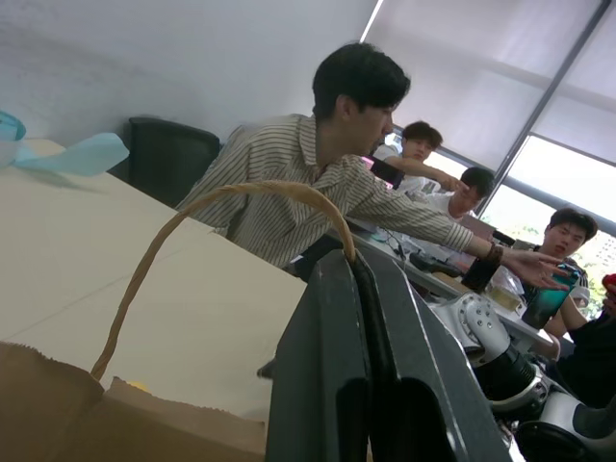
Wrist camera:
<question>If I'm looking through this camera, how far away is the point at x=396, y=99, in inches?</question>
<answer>32.3 inches</answer>
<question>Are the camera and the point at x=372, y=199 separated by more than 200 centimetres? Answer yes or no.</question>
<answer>no</answer>
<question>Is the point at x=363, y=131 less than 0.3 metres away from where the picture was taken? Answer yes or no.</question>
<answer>no</answer>
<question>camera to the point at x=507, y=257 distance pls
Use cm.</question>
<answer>94.9 centimetres</answer>
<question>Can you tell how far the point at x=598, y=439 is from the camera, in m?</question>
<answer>0.317 metres</answer>
